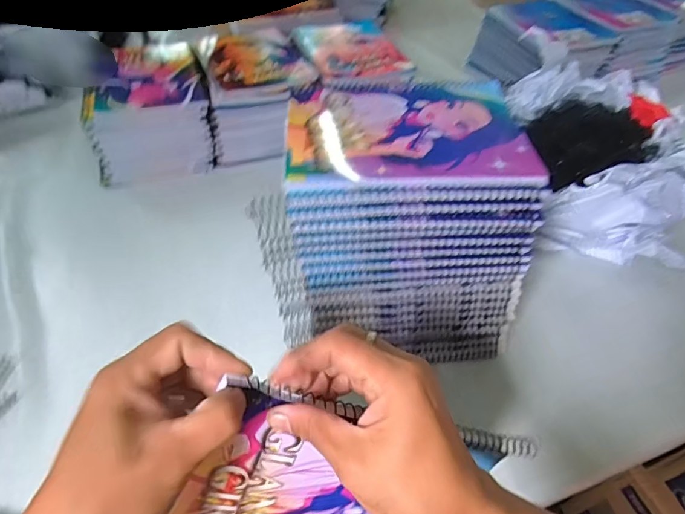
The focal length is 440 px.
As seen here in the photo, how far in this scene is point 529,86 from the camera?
0.681 meters

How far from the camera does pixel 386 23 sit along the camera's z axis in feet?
3.621

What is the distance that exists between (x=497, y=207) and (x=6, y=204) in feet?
2.142

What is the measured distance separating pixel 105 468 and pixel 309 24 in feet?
2.630

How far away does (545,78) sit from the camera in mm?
670

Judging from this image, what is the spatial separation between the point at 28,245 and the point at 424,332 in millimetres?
510

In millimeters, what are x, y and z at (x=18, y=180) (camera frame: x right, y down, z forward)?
(-477, -113, 648)

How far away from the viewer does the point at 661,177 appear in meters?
0.498

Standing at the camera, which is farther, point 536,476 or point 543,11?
point 543,11

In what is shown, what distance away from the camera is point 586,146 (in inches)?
21.41

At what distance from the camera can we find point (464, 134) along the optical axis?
1.198 feet

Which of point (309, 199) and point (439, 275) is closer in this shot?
point (309, 199)

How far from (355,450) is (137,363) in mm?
112

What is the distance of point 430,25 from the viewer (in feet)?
3.582

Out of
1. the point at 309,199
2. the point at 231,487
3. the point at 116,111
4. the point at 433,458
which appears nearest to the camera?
the point at 433,458

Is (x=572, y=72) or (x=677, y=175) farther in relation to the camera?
(x=572, y=72)

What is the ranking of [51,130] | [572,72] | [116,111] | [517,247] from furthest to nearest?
1. [51,130]
2. [572,72]
3. [116,111]
4. [517,247]

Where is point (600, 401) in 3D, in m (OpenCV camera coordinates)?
(0.270, 0.151, 0.460)

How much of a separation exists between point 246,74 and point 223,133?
93mm

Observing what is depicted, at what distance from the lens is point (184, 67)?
671mm

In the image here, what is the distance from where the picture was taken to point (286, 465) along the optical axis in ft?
0.856

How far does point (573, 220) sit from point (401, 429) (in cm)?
43.4

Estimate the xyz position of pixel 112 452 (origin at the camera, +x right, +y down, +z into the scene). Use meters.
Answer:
(-0.099, 0.084, 0.189)
